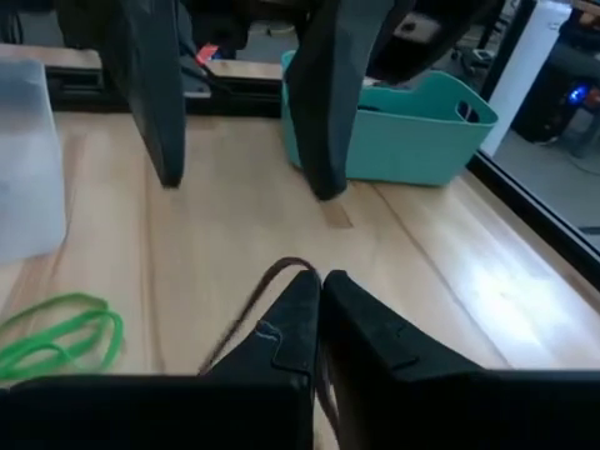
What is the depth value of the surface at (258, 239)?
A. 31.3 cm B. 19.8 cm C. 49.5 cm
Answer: A.
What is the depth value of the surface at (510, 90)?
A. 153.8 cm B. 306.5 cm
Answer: A.
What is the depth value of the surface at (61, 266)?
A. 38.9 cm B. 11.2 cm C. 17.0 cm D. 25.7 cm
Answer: D.
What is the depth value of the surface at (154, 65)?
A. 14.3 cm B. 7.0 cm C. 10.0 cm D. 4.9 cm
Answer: C.
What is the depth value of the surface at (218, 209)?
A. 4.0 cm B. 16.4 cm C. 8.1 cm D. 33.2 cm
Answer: D.
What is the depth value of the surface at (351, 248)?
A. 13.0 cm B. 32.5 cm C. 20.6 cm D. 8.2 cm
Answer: B.
